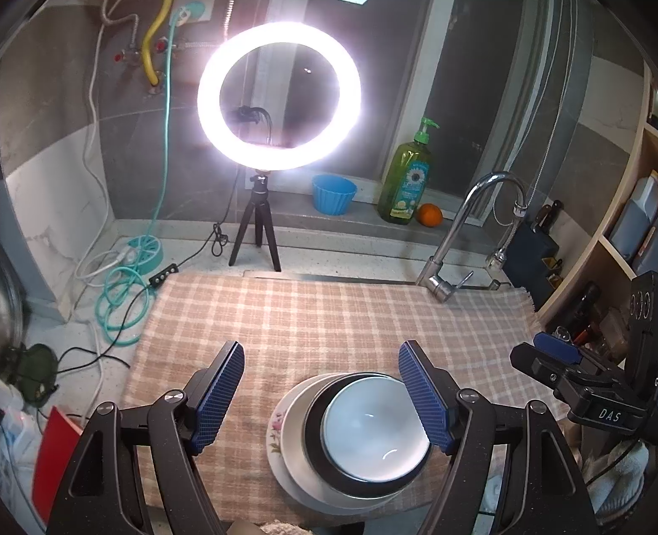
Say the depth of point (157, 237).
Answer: 0.555 m
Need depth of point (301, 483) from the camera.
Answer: 0.203 m
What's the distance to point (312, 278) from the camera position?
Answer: 0.559 m
